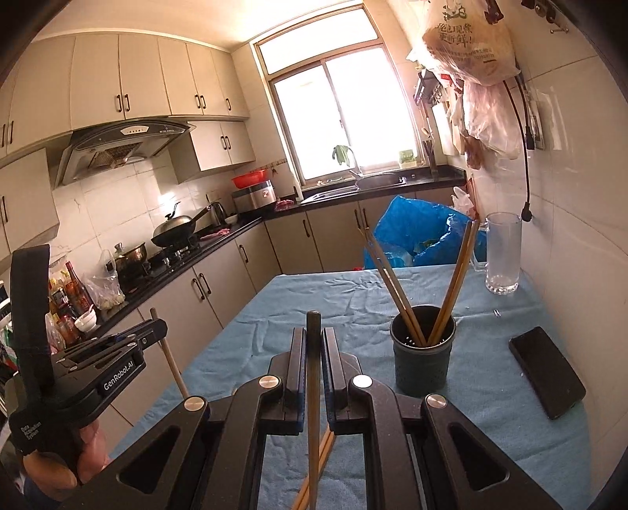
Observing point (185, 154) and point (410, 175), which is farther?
point (410, 175)

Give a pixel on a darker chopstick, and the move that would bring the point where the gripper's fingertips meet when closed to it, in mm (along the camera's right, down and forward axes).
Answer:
(313, 353), offset (1, 3, -17)

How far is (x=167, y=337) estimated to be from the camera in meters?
0.975

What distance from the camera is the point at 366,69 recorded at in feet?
4.779

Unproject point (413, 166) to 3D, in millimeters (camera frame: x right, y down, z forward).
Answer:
(852, -863, 1712)

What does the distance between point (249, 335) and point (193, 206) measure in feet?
5.564

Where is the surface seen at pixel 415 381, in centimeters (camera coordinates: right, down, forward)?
(13.2, 13.6, 25.6)

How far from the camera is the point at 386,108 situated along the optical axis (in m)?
1.593

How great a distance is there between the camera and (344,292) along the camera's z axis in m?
0.569

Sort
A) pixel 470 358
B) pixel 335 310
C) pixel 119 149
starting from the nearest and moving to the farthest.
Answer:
pixel 470 358, pixel 335 310, pixel 119 149

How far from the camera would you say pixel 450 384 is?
264mm

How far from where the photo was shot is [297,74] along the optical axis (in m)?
1.680

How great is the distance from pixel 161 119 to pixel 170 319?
3.820 feet

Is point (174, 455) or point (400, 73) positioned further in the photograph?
point (400, 73)

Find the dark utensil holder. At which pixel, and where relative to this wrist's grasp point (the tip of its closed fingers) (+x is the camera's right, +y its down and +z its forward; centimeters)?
(423, 353), offset (12.1, 5.2, 9.9)

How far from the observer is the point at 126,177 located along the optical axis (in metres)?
1.215

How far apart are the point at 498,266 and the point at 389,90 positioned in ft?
6.196

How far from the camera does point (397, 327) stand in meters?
0.283

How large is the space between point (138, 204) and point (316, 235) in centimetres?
131.4
